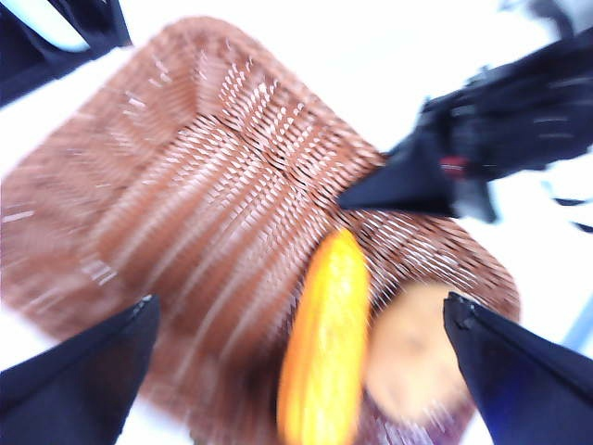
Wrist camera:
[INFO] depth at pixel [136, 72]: 24.7 cm
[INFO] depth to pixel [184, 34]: 25.0 cm
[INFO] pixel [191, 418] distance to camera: 8.2 cm
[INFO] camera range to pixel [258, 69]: 26.4 cm
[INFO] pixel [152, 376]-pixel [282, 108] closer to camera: pixel [152, 376]
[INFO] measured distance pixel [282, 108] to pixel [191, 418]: 22.6 cm
